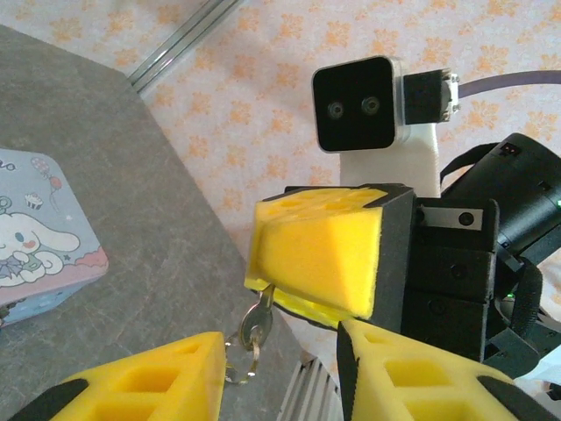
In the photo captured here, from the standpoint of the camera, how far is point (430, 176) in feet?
0.548

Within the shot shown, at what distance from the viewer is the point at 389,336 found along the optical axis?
0.081 m

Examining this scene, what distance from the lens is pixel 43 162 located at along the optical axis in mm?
311

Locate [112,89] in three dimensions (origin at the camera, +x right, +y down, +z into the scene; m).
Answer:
(-0.317, -0.237, 0.664)

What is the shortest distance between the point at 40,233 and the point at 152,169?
36.2 cm

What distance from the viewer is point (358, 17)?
0.655m

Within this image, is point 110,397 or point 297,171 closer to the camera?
point 110,397

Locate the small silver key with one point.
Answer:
[257,322]

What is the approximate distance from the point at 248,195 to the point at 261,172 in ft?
0.190

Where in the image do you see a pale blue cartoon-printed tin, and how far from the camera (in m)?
(39, 241), 0.267 m

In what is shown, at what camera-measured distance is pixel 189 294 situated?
50.7 centimetres

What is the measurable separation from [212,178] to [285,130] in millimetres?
195

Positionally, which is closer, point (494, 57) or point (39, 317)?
point (39, 317)

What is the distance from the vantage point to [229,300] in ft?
1.927

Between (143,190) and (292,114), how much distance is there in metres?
0.335

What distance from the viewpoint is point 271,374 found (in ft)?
1.849

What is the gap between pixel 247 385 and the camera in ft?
1.635

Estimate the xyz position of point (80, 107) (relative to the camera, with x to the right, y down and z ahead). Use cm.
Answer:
(-31.1, -16.5, 54.2)

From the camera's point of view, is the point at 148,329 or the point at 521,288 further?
the point at 148,329
